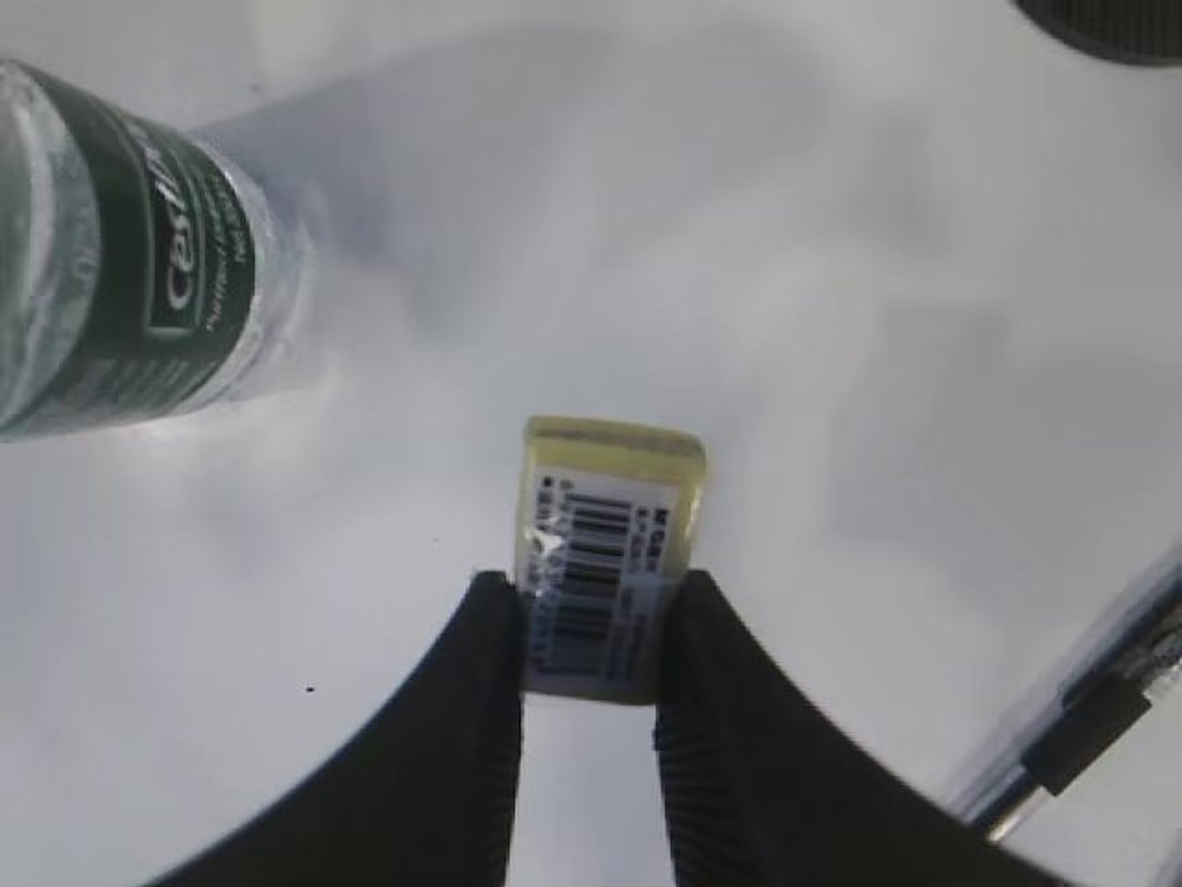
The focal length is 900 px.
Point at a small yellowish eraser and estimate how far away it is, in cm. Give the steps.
Location: (610, 507)
Endpoints: (586, 698), (620, 423)
Size in pixels = √((620 - 586)² + (698 - 423)²) = 277 px
Physical size ≈ 3.4 cm
Distance = focal length × physical size / size in pixels = 900 × 3.4 / 277 = 11.0 cm
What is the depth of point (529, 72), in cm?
20.6
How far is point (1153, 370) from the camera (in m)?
0.204
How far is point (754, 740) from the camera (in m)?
0.078
